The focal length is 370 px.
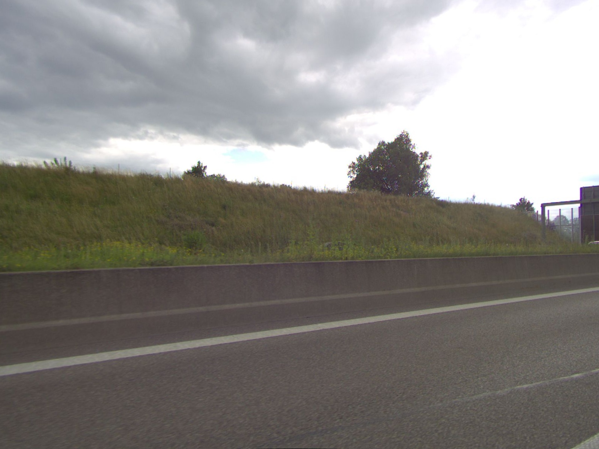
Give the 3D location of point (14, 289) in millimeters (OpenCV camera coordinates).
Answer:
(-3454, 760, 4460)

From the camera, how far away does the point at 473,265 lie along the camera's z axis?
9.07m

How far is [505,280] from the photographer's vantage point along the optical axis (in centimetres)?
947

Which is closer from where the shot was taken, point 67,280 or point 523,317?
point 67,280

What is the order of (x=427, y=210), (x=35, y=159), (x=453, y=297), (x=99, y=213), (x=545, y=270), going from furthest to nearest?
(x=427, y=210) → (x=35, y=159) → (x=99, y=213) → (x=545, y=270) → (x=453, y=297)

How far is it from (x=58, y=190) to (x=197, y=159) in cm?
2106

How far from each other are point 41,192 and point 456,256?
120 ft

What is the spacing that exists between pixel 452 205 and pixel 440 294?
60.6m

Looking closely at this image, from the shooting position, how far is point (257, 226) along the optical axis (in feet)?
128

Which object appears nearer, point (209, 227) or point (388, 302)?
point (388, 302)

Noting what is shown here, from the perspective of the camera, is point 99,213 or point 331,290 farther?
point 99,213

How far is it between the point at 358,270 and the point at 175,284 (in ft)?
11.4

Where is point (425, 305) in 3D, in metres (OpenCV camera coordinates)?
(2.43, 1.52, 7.14)

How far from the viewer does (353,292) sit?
6.99m

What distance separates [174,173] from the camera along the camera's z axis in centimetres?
4276

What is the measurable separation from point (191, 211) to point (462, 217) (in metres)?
43.6

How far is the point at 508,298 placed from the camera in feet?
27.2

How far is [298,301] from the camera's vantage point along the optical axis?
6.39 meters

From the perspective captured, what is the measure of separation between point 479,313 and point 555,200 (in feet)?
218

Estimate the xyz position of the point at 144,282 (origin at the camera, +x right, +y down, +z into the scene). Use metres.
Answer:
(-2.20, 0.80, 5.25)

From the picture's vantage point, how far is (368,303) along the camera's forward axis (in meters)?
7.15

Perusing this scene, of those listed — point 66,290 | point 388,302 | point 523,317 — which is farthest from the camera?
point 388,302

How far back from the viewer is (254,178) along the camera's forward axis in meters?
48.6
